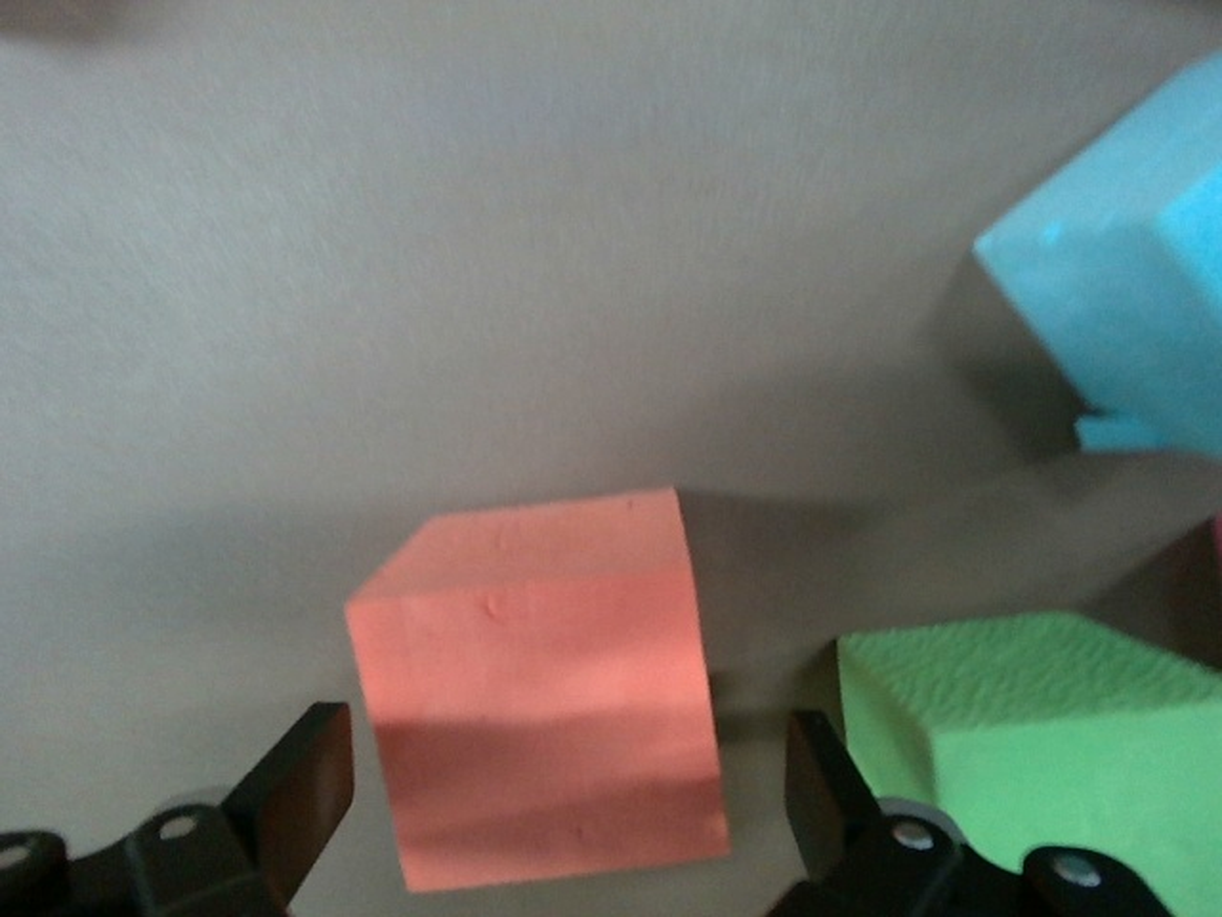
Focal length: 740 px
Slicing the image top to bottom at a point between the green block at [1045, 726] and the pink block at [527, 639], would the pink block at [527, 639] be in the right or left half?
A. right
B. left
B
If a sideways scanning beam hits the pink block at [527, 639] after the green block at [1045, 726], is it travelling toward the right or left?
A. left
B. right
A
